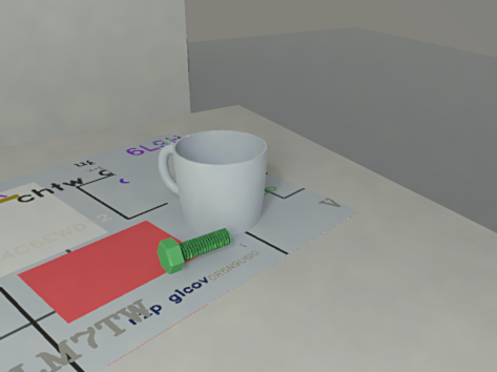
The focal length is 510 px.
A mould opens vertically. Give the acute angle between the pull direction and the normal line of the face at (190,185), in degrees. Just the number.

87

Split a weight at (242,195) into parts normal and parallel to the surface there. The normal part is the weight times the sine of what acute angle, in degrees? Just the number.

4

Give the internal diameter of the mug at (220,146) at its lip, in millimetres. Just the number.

83

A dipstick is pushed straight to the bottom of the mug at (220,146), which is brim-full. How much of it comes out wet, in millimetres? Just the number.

70

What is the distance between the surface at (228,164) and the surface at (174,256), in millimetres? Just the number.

89

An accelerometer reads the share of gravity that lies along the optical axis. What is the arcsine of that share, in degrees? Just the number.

26

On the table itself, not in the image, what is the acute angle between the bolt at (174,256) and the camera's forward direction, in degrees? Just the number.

57

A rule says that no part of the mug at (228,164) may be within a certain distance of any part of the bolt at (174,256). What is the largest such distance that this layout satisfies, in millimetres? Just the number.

11

